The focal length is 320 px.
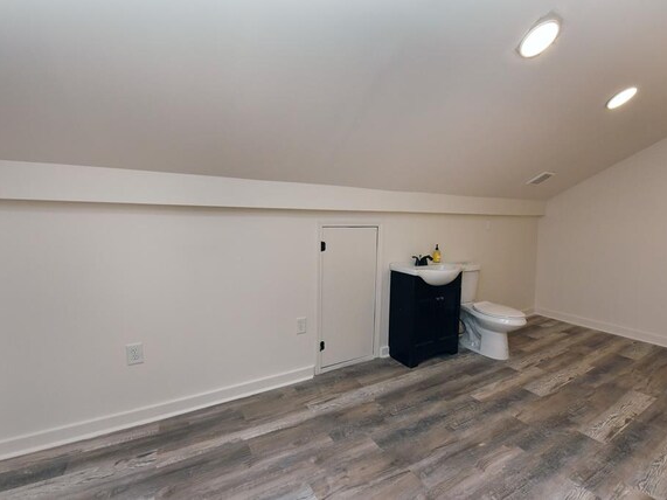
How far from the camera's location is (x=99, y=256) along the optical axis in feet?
5.85

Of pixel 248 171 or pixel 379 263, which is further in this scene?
pixel 379 263

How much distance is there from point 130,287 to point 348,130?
1.56 metres

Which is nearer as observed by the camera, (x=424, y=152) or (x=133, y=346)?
(x=133, y=346)

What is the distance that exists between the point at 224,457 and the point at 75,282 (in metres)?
1.22

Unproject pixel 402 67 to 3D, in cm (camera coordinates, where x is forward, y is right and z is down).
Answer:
(155, 33, -88)

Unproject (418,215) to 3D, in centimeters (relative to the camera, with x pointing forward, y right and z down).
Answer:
(296, 78, -31)

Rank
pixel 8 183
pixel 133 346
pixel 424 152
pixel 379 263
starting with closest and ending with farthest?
pixel 8 183 < pixel 133 346 < pixel 424 152 < pixel 379 263

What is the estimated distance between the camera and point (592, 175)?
348 centimetres

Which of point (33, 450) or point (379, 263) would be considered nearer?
point (33, 450)

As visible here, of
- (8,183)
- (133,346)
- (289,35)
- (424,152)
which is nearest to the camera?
(289,35)

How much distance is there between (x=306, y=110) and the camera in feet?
5.51

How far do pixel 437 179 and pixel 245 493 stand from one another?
7.96ft

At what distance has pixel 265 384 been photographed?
91.3 inches

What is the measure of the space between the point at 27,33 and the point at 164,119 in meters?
0.52

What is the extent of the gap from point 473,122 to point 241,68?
1.47 m

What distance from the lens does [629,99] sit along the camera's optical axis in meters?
2.29

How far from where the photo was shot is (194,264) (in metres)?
2.03

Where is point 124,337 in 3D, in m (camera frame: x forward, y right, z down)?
(1.88, -1.21, 0.50)

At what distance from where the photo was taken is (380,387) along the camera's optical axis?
92.9 inches

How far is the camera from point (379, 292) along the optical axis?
9.14 feet

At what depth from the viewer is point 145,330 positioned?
6.34ft

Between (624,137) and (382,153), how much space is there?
2339 mm
